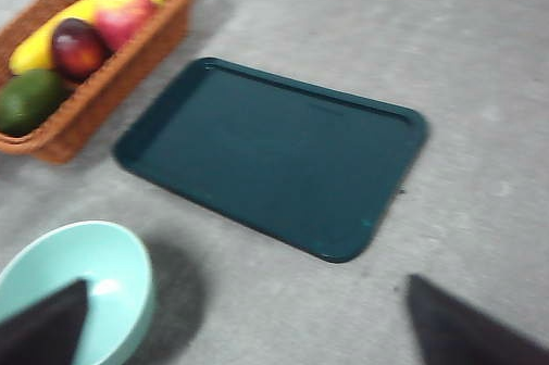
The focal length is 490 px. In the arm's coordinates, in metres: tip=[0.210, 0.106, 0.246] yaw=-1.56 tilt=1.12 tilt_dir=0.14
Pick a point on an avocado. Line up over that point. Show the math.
Avocado: pixel (25, 100)
Spot straight below the gripper: below the picture
Offset right in the picture: about -0.264 m
Offset up in the picture: about 0.314 m
Picture right, in the arm's axes = (cos(yaw), sin(yaw)) = (cos(-1.56), sin(-1.56)) = (0.011, -1.000)
Picture up, in the arm's axes = (-sin(yaw), cos(yaw)) = (1.000, 0.011)
Move = offset right * picture right + offset up * picture up = -0.264 * (0.011, -1.000) + 0.314 * (1.000, 0.011) = (0.311, 0.267) m
Goal = tip + move = (0.210, 0.106) + (0.311, 0.267) = (0.521, 0.373) m
Distance to move = sqrt(0.311^2 + 0.267^2) = 0.410 m
Lined up to begin with (within 0.02 m)? 0.410 >= 0.02, so no
